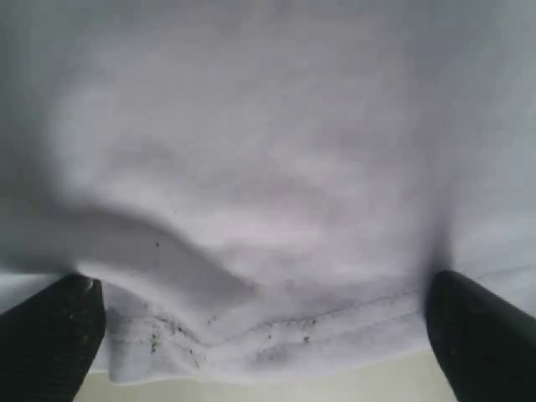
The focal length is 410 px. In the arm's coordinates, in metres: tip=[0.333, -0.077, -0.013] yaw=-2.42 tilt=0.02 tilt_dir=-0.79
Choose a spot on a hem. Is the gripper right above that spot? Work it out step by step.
Hem: at (292, 336)
Spot straight below the gripper: (264, 286)
Error right in the picture ≈ 0.009 m
Error up in the picture ≈ -0.016 m
Picture right, in the arm's axes = (cos(yaw), sin(yaw)) = (cos(-2.42), sin(-2.42)) = (-0.751, -0.661)
Picture up, in the arm's axes = (-sin(yaw), cos(yaw)) = (0.661, -0.751)
Move = error right × picture right + error up × picture up = 0.009 × (-0.751, -0.661) + (-0.016) × (0.661, -0.751) = (-0.017, 0.006) m
New position = tip + move = (0.333, -0.077) + (-0.017, 0.006) = (0.316, -0.071) m
Length of the move = √((-0.017)² + 0.006²) = 0.018 m
Lined up (within 0.02 m)? 0.018 < 0.02, so yes
